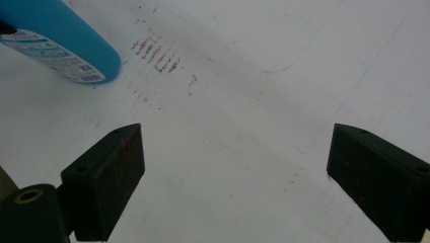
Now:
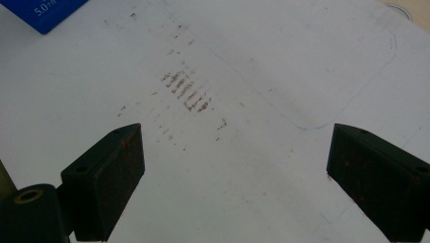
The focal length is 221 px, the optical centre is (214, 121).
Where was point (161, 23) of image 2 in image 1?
out of view
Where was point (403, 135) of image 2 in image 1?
[363, 63]
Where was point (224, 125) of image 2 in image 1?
[195, 80]
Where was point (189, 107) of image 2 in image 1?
[159, 70]
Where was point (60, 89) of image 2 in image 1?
[34, 73]
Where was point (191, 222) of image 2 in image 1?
[174, 173]
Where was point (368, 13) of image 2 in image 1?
out of view
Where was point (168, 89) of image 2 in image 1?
[138, 56]
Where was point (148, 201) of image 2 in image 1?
hidden
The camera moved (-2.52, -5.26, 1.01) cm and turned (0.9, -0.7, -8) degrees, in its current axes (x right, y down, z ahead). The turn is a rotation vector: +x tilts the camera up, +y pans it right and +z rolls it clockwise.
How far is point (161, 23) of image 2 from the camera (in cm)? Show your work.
Same point in image 1: out of view, so can't triangulate
Depth by eye ≈ 30.6 cm
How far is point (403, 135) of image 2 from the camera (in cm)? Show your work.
Same point in image 1: (363, 63)
Lens distortion: small
Without the rotation = (363, 63) rotated by (-0.9, 0.7, 8) degrees = (373, 88)
Disparity in y = 88 - 135 = -47 px
Pixels from centre = 88 - 121 = -33 px
Depth = (focal length × move down - pixels from centre × move ahead) / disparity = (221 × (-5.26) - (-33) × 1.01) / (-47) = (-1162.46 - (-33.33)) / (-47) = -1129.13 / (-47) = 24.0 cm
